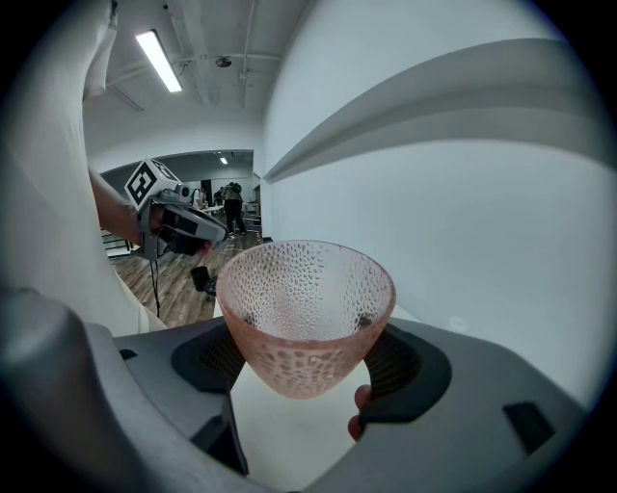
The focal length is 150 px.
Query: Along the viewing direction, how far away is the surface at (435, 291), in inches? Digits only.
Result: 14.2
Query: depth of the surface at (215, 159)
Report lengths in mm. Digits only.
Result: 4479
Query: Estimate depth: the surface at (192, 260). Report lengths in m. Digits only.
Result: 2.438
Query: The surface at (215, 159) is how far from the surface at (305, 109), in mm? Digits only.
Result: 5514
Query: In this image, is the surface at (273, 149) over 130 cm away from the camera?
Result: Yes
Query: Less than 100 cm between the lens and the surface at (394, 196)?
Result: Yes
